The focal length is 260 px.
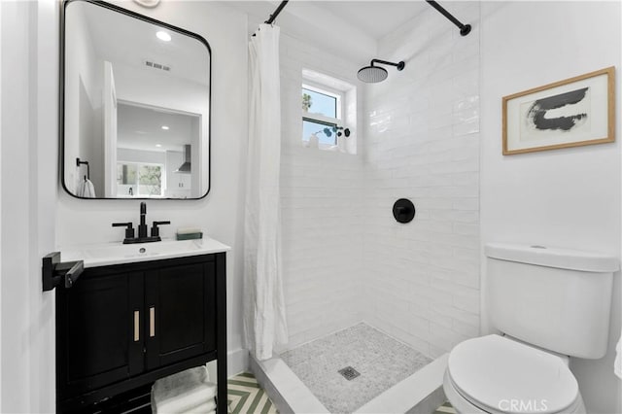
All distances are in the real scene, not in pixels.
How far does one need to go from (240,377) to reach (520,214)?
1.98 metres

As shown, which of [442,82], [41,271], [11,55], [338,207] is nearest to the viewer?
[11,55]

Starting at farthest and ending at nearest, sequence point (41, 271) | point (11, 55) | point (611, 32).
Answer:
point (611, 32) → point (41, 271) → point (11, 55)

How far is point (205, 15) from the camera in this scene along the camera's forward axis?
166 centimetres

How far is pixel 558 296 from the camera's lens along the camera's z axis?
121 cm

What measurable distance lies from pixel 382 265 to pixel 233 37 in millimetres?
2057

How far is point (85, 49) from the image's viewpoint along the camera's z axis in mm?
1341

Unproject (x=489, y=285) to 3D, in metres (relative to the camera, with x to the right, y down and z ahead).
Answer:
(0.99, 0.43, 1.47)

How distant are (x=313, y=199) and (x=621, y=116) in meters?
1.70

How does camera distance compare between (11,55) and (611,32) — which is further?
(611,32)

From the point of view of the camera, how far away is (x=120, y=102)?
143 centimetres

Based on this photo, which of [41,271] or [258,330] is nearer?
[41,271]

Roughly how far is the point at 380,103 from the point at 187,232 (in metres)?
1.86

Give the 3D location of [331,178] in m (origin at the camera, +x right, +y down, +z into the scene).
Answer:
(0.18, -0.24, 2.23)

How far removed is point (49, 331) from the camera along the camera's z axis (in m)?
0.64

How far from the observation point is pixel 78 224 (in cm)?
132

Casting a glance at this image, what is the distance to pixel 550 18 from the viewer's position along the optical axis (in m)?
1.38

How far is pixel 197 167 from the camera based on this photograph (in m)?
1.62

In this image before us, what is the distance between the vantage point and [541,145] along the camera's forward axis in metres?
1.40

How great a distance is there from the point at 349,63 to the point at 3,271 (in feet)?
8.35

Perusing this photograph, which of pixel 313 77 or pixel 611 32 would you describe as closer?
pixel 611 32

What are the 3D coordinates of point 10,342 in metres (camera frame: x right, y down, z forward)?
(-0.49, 0.22, 0.43)

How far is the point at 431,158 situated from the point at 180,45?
1805 mm
